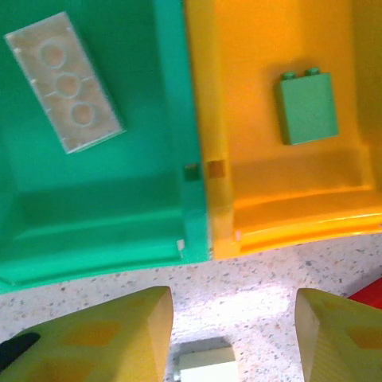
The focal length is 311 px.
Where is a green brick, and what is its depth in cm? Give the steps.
Position in the image: (306, 106)
Opposite edges: (300, 74), (312, 141)
Size in the image = sqrt((312 - 300)**2 + (141 - 74)**2) = 68 px
Physical size ~ 4.0 cm
Distance from the camera = focal length * physical size / size in the image = 311 * 4.0 / 68 = 18.3 cm
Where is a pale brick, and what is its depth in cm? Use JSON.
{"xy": [205, 364], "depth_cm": 20.6}
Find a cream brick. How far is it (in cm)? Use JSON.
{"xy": [64, 94], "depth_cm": 16.0}
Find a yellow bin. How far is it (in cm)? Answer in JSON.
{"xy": [293, 207], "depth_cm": 18.0}
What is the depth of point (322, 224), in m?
0.175
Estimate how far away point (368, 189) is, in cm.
19.9
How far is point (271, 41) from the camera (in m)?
0.191
